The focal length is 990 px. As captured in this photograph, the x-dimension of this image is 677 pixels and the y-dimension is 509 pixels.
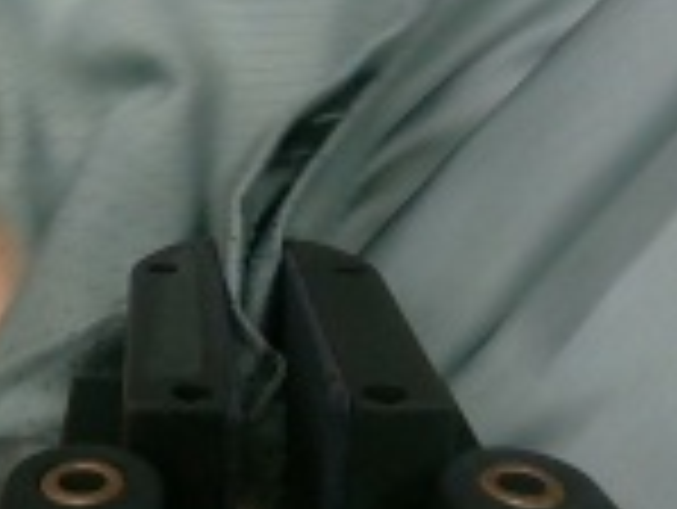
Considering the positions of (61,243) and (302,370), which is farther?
(61,243)

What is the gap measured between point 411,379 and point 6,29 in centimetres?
9.0

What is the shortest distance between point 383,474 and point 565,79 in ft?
0.218

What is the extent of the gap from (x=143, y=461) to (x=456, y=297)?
4.9 cm

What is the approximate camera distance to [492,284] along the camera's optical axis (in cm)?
11.0

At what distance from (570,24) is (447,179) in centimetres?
2.8

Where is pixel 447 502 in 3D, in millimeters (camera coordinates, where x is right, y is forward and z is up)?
(7, 72, -17)

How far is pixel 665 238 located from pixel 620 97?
0.068 ft

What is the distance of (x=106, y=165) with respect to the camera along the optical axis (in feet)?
0.389

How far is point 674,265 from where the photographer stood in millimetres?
132

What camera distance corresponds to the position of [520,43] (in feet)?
0.432

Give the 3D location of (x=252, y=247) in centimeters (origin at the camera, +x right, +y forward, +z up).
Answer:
(-1.0, 11.7, 0.1)

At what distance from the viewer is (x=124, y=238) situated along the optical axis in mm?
115

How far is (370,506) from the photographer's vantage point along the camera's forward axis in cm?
7.8

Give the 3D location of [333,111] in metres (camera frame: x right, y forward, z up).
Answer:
(-0.001, 0.124, 0.018)

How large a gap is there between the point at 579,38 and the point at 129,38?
0.189 feet

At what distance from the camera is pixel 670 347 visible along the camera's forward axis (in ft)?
0.418

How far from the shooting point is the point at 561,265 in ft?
0.365

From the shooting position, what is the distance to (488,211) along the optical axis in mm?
116
